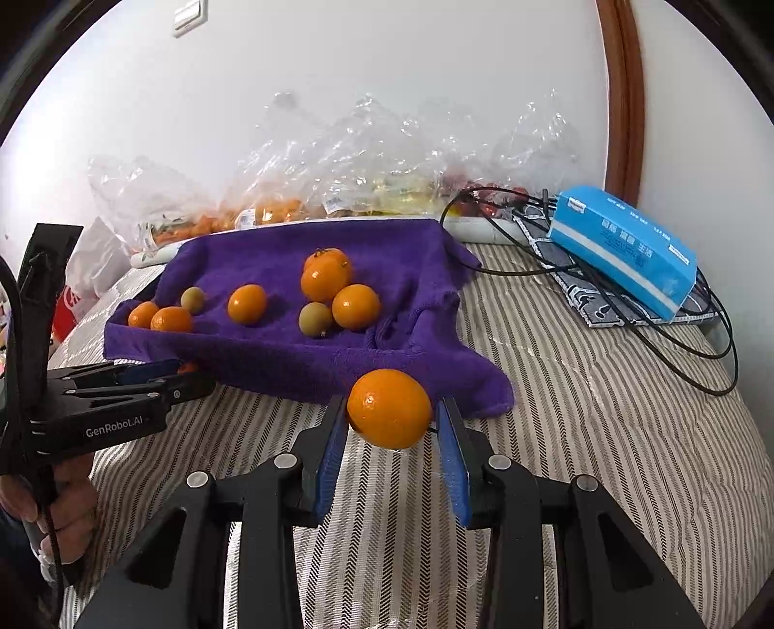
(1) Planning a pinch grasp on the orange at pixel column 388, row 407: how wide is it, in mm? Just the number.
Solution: 32
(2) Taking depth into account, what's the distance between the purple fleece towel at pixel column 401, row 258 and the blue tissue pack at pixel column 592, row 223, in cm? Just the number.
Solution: 19.3
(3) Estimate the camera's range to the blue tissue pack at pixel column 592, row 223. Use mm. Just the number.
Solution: 216
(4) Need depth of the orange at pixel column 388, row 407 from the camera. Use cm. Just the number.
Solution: 10.6
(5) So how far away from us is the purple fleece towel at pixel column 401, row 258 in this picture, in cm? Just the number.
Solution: 29.5
